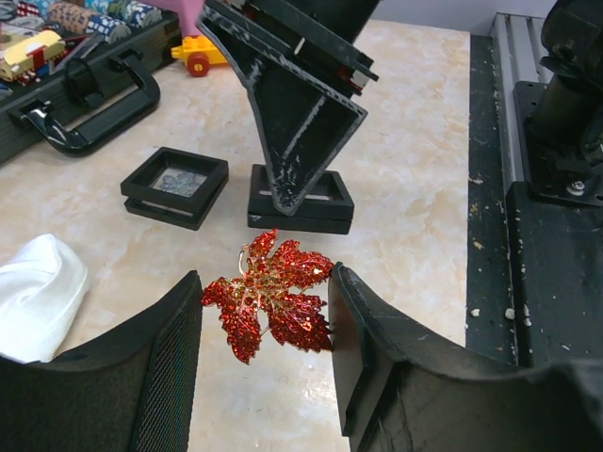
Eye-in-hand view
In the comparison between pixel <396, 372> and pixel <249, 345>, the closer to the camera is pixel <396, 372>.
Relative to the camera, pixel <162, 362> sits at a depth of 8.0 cm.
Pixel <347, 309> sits 11.1 cm from the camera.
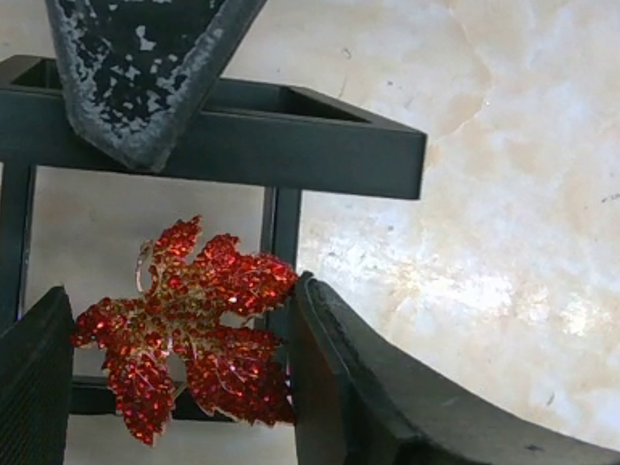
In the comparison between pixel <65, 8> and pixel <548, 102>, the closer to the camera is pixel <65, 8>.
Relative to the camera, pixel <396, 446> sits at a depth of 7.4 cm.
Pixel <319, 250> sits 19.5 cm from the camera.
